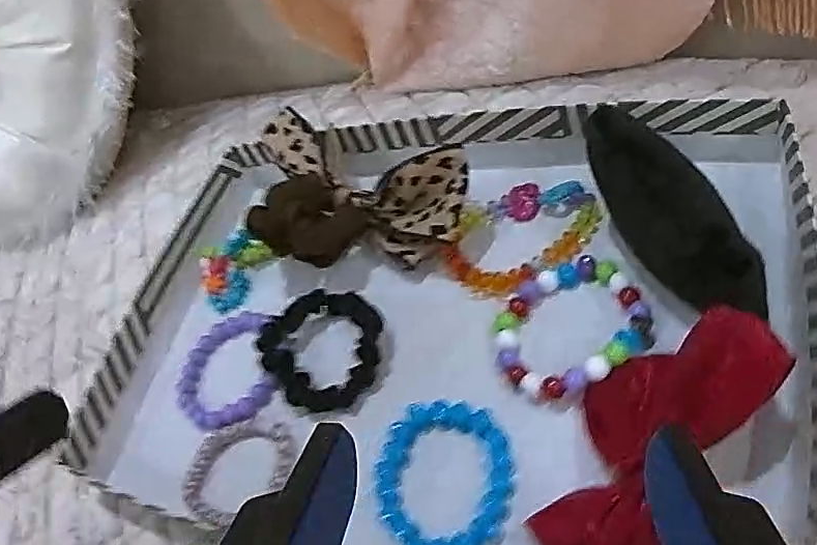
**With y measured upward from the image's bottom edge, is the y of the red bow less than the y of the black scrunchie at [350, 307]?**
Yes.

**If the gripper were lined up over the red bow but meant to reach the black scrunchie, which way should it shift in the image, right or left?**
Left.

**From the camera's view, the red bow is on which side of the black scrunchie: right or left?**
Right.

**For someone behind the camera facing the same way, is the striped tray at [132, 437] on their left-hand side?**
Yes.

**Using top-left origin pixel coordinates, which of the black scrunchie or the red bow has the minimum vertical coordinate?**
The black scrunchie.

